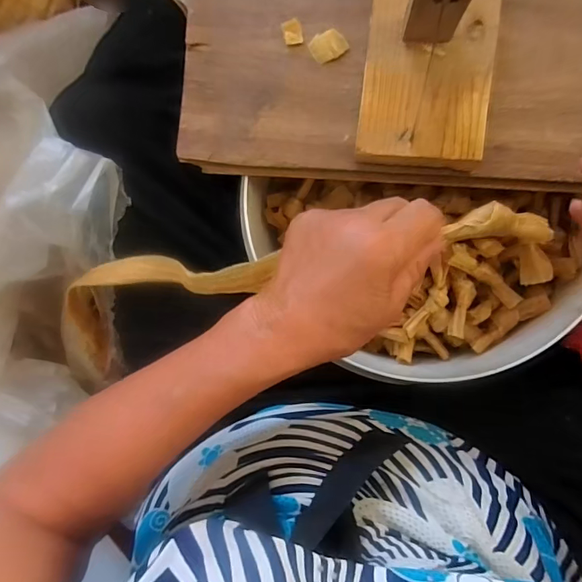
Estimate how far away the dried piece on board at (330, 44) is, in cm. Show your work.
Edges: (310, 54), (345, 37)
Real size ≈ 3.0 cm
Size in the image = √((345 − 310)² + (54 − 37)²) = 39 px
Focal length ≈ 440 px
Depth = focal length × real size ÷ size in the image = 440 × 3.0 ÷ 39 = 33.8 cm
